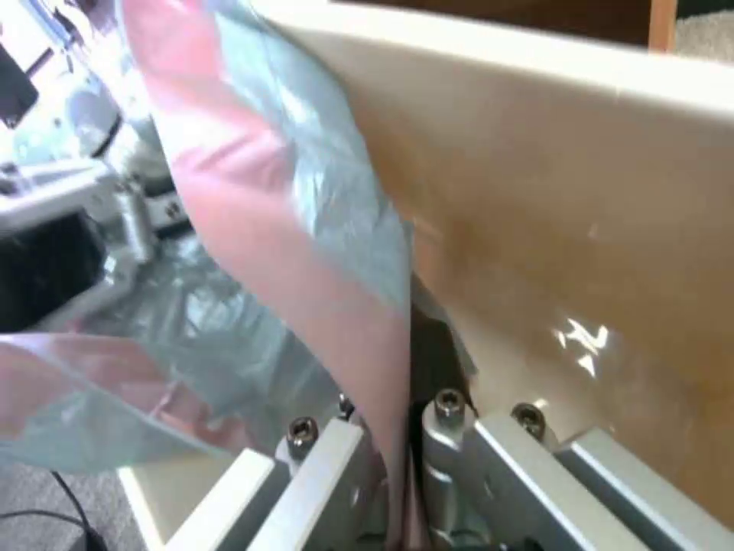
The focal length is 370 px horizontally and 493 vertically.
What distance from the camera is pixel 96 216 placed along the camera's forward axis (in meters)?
0.167

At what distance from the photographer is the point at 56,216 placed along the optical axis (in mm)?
154

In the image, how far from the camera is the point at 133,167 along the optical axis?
0.580 feet

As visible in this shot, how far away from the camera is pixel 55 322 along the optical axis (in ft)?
0.528

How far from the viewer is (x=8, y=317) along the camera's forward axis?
0.151m

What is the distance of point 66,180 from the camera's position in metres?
0.158

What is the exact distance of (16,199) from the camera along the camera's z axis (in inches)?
5.73

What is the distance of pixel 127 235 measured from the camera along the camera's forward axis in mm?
178

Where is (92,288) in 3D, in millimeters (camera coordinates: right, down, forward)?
(-129, 4, 172)

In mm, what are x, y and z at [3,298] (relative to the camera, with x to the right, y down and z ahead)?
(-147, 6, 148)

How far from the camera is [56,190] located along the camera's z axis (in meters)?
0.154

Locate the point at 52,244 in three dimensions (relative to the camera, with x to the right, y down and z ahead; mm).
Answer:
(-135, -10, 156)
